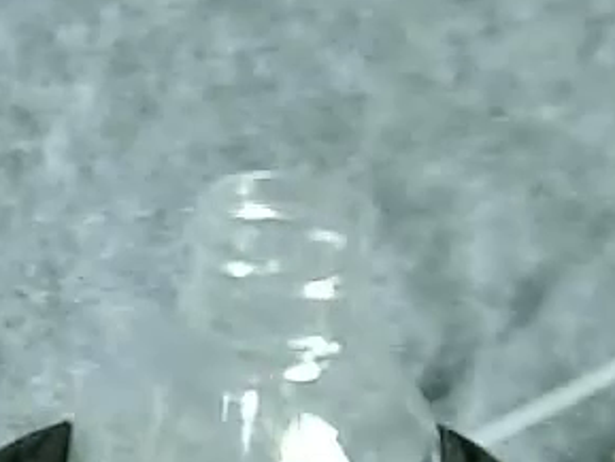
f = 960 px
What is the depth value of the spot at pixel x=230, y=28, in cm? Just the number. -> 16.5
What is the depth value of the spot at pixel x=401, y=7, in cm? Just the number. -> 17.2
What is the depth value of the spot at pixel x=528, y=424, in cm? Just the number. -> 19.5
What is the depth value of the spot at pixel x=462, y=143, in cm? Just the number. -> 18.0
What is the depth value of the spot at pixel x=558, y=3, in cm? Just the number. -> 17.8
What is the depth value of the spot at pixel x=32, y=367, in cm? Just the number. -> 16.9
